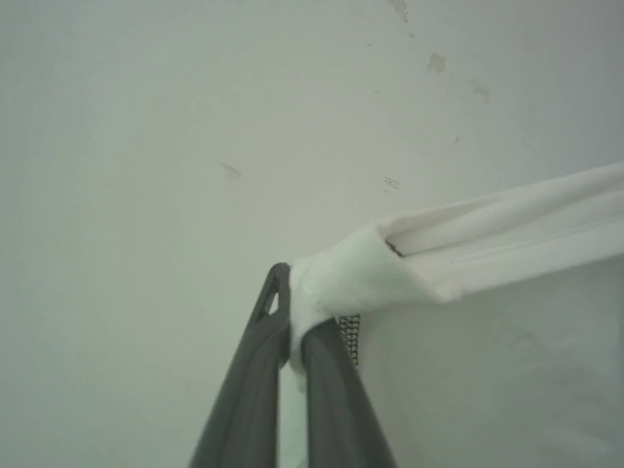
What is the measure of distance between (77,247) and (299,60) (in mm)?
291

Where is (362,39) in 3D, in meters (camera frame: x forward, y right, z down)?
(0.315, 0.050, -0.195)

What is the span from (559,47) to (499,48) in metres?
0.08

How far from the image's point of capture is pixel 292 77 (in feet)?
1.03

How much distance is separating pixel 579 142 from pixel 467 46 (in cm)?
17.1

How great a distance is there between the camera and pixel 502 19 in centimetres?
34.0

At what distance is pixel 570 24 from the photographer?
0.35 m

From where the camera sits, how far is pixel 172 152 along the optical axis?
314mm

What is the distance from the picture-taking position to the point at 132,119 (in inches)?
12.13

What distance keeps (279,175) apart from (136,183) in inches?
5.64

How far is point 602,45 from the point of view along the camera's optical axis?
357 mm

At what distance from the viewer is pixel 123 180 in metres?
0.31

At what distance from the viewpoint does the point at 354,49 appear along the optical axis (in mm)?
315

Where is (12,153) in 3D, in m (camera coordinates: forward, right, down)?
(0.296, -0.298, -0.079)

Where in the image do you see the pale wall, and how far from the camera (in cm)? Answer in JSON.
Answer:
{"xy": [84, 129], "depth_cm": 30.4}
